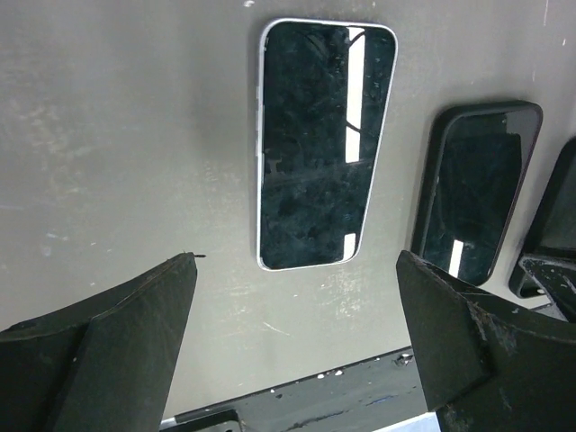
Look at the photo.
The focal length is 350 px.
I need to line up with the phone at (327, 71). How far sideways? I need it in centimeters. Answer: Should be 1.6 cm right.
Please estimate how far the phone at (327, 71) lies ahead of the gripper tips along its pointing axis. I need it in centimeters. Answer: Something like 8.8 cm.
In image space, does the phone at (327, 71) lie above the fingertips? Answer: Yes.
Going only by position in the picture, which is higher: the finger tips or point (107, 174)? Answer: Point (107, 174) is higher in the picture.
